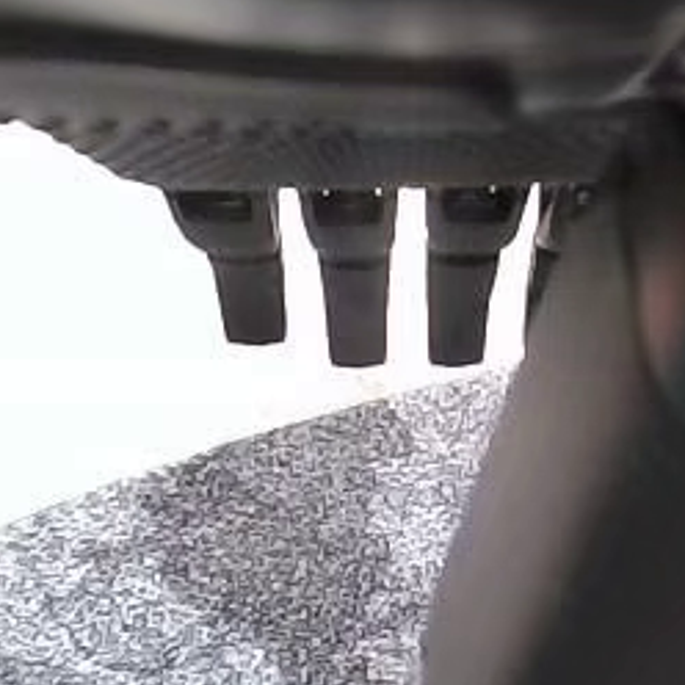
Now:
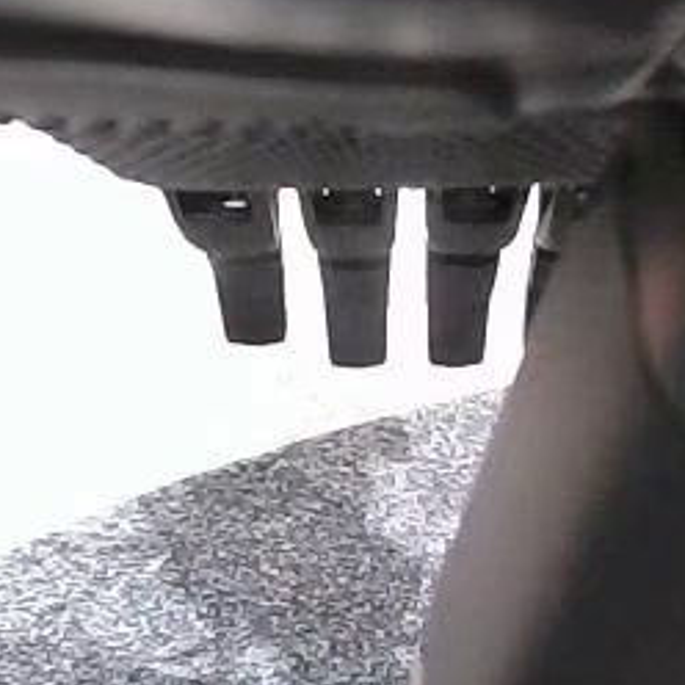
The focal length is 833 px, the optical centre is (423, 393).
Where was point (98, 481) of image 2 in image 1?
[16, 488]
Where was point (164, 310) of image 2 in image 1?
[88, 308]
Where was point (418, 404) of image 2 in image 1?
[357, 401]
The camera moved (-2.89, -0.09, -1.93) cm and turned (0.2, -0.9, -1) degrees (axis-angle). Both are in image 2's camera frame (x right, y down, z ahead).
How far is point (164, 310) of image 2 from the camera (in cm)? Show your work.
Match in image 1: (88, 308)
Lens distortion: small
Corrected for the turn = (88, 308) rotated by (-0.2, 0.9, 1) degrees = (105, 306)
Parallax in x = 105 - 164 = -59 px
Pixels from centre = 105 - 423 = -318 px
Depth = (focal length × move right - pixels from centre × move ahead) / parallax = (833 × (-2.89) - (-318) × (-1.93)) / (-59) = (-2407.37 - 613.74) / (-59) = -3021.11 / (-59) = 51.2 cm
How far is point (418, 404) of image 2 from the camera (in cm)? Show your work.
Match in image 1: (357, 401)
Lens distortion: small
Corrected for the turn = (357, 401) rotated by (-0.2, 0.9, 1) degrees = (370, 403)
Parallax in x = 370 - 418 = -48 px
Pixels from centre = 370 - 423 = -53 px
Depth = (focal length × move right - pixels from centre × move ahead) / parallax = (833 × (-2.89) - (-53) × (-1.93)) / (-48) = (-2407.37 - 102.29) / (-48) = -2509.66 / (-48) = 52.3 cm
